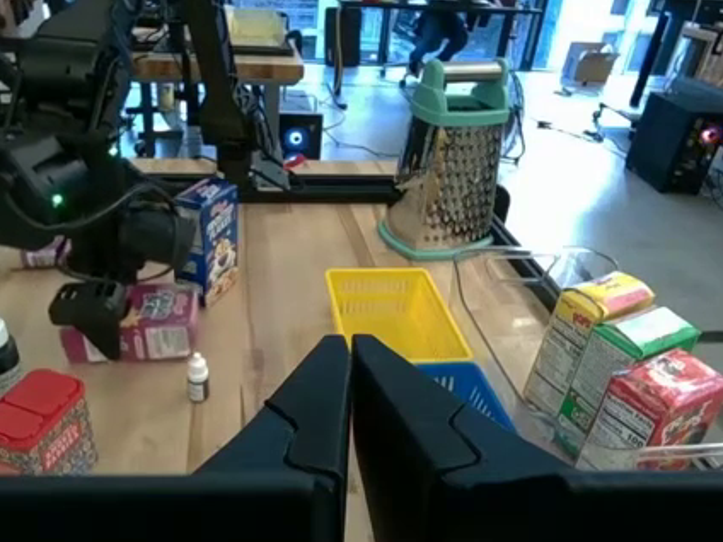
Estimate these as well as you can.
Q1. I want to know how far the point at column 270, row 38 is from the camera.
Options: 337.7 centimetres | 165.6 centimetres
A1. 165.6 centimetres

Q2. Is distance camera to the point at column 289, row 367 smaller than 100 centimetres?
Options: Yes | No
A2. Yes

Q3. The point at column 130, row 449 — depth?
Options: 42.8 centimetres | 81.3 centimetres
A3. 42.8 centimetres

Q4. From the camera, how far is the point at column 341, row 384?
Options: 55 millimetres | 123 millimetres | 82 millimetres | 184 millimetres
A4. 82 millimetres

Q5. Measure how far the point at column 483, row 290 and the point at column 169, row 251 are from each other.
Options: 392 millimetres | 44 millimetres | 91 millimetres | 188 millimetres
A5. 392 millimetres

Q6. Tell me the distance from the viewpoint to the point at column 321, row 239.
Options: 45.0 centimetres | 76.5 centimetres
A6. 76.5 centimetres

